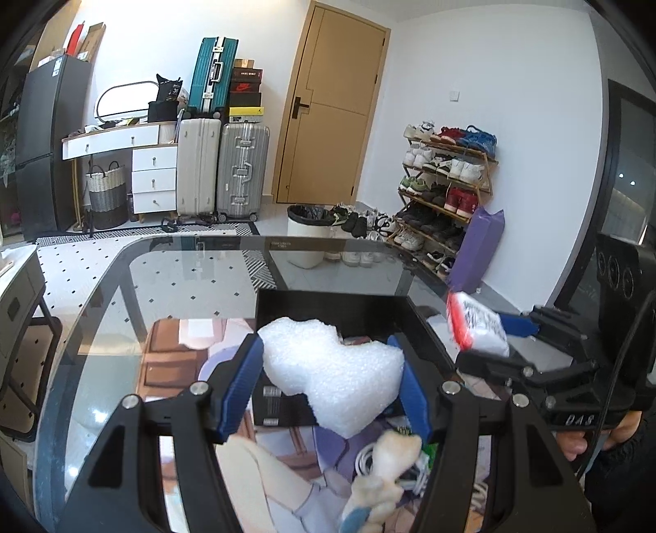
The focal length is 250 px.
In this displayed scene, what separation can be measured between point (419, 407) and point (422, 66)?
8.381 ft

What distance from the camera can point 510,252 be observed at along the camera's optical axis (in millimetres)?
1276

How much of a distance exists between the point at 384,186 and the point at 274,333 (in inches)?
95.46

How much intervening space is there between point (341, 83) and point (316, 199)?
4.111 feet

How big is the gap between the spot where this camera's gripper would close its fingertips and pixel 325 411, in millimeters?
44

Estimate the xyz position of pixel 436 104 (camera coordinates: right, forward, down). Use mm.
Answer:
(900, 1578, -1379)

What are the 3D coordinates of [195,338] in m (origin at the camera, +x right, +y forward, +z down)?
(-0.154, 0.262, 0.078)

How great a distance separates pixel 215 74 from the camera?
1.181 m

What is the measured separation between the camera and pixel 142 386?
0.183 m

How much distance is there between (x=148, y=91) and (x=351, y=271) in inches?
84.51

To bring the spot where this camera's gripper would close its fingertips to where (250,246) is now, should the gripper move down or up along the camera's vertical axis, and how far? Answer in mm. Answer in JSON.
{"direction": "up", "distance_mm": 91}

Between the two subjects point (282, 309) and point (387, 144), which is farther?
point (387, 144)

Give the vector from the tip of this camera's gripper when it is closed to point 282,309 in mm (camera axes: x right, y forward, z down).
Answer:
(-44, 119, 2)

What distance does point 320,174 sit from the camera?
2.419 meters

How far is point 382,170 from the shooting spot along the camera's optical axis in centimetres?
230.7

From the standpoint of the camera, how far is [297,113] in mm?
1967

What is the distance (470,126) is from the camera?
1.219 meters

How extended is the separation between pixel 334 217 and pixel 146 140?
139.4cm

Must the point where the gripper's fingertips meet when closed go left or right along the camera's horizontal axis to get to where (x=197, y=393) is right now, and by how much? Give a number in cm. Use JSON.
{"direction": "left", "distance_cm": 4.4}

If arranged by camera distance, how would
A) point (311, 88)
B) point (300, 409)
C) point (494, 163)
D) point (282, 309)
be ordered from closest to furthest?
point (300, 409), point (282, 309), point (494, 163), point (311, 88)

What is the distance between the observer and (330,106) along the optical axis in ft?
6.699

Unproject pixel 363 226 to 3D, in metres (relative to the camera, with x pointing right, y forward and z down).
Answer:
(0.300, 1.988, -0.372)

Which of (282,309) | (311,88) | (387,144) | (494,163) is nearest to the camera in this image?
(282,309)

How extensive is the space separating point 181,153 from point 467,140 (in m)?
1.833

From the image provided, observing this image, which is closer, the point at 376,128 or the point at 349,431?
the point at 349,431

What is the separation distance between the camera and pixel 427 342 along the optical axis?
243mm

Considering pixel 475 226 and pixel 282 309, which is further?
pixel 475 226
